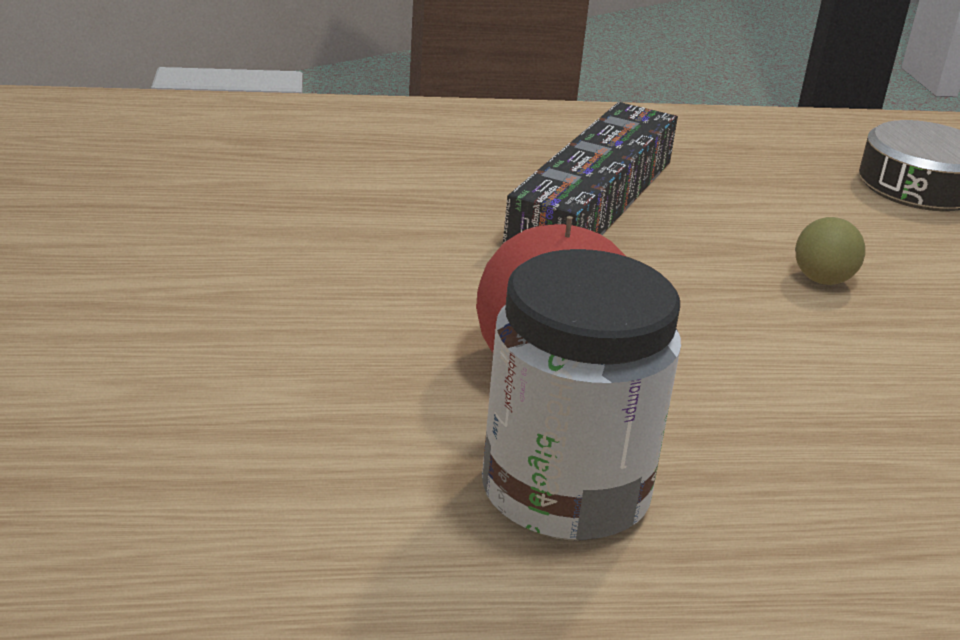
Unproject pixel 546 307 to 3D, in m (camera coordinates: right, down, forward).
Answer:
(0.025, -0.005, 0.451)

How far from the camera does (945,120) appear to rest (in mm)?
960

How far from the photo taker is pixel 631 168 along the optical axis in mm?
753

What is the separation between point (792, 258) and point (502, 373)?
32.3 centimetres

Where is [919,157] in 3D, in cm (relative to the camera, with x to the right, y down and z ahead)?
(29.4, -10.9, 79.3)

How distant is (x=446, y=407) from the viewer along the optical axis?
1.867ft

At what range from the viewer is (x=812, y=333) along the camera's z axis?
65.4 cm

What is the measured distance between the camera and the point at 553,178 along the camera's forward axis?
716 millimetres

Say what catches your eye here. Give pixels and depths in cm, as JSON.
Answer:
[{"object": "jar", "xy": [580, 392], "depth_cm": 44.9}]

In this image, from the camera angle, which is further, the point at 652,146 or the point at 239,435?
the point at 652,146

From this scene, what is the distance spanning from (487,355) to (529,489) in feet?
0.465

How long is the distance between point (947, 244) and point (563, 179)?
257 millimetres

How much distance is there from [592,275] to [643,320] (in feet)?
0.121

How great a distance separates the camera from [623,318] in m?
0.448

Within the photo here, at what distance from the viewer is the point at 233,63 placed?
3036mm

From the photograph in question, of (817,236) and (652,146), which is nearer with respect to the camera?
(817,236)

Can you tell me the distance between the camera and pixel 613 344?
1.447 ft

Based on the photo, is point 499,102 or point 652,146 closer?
point 652,146
